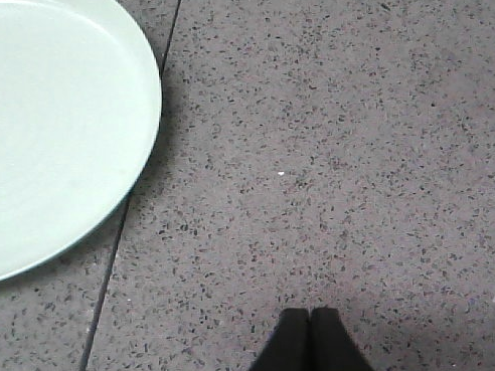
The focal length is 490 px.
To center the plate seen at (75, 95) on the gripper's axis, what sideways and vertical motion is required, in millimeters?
left by 118, then up by 38
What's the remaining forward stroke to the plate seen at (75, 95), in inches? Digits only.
7
